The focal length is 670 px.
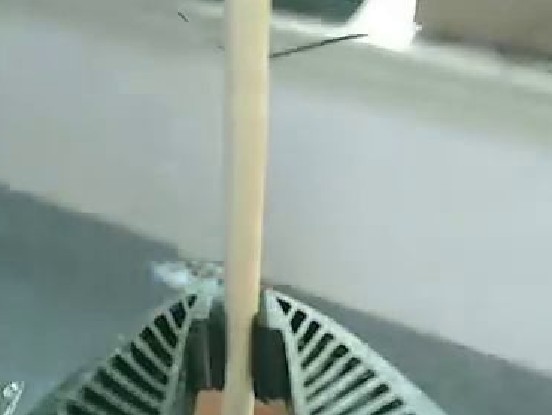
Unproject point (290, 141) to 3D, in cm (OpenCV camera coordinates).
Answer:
(1.2, -5.8, 58.3)

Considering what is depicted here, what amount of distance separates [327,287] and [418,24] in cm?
26.9

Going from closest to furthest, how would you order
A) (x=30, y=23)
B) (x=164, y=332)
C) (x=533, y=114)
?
1. (x=164, y=332)
2. (x=533, y=114)
3. (x=30, y=23)

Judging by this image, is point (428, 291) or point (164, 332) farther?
point (428, 291)

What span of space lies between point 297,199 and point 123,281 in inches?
7.89

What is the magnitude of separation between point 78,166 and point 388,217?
352mm

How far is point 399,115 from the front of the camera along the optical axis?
52.5 centimetres

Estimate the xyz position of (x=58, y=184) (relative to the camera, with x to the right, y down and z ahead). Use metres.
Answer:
(-0.245, -0.026, 0.763)

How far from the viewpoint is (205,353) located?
0.379 ft

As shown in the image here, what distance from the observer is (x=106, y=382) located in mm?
101

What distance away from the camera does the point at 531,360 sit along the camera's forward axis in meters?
0.58

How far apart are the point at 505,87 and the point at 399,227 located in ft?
0.52

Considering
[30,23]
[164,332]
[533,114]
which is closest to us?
[164,332]

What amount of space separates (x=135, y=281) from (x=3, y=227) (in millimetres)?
183

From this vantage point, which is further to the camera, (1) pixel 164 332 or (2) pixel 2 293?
(2) pixel 2 293

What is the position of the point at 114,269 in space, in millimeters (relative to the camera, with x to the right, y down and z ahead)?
(-165, 63, 692)

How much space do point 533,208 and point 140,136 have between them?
37.4 centimetres

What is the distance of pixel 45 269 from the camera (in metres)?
0.69

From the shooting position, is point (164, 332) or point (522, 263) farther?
point (522, 263)

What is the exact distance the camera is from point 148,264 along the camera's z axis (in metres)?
0.70

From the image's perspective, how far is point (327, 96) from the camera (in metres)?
0.54

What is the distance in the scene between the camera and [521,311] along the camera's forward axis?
0.56 metres

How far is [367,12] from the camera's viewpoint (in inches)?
19.50
